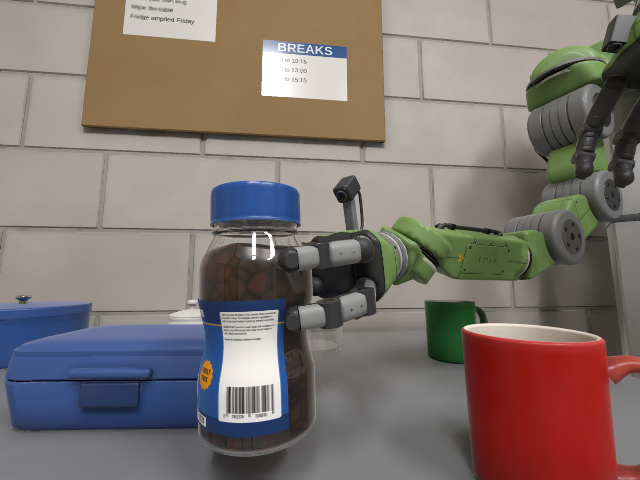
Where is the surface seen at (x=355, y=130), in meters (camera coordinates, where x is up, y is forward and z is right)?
(0.308, 0.853, 0.100)

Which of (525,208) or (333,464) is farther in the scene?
(525,208)

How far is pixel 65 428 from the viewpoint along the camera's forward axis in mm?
264

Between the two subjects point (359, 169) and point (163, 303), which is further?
point (359, 169)

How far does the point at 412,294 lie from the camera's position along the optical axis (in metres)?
0.827

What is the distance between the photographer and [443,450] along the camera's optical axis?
0.235 metres

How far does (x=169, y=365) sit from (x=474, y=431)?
0.803 feet

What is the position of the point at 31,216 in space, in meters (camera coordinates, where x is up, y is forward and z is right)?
(0.058, 0.744, -0.708)

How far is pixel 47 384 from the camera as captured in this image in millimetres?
262

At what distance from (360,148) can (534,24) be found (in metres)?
0.745

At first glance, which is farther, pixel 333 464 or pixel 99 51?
pixel 99 51

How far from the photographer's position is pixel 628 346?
2.143 ft

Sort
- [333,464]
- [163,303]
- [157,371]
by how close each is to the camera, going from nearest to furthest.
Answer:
[333,464], [157,371], [163,303]

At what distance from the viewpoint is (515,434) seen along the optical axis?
17.4cm

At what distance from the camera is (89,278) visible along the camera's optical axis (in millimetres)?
740

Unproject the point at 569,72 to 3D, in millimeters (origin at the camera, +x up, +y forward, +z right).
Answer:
(332, 602, 495)

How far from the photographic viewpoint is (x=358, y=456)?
0.227m

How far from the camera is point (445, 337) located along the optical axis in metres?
0.482

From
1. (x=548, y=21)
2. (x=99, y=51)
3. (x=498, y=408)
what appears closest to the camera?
(x=498, y=408)

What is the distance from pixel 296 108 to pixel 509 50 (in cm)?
72.2

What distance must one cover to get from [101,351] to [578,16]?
1.550m

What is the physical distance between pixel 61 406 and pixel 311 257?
0.873 ft

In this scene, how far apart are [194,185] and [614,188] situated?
0.922 m
